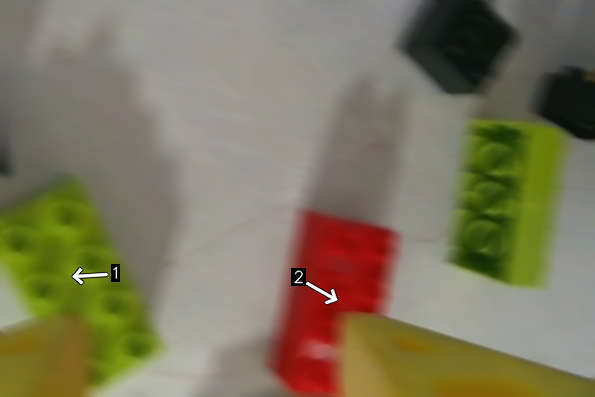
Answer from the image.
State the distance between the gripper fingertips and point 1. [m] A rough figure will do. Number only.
0.10
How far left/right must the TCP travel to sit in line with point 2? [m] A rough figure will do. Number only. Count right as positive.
0.04
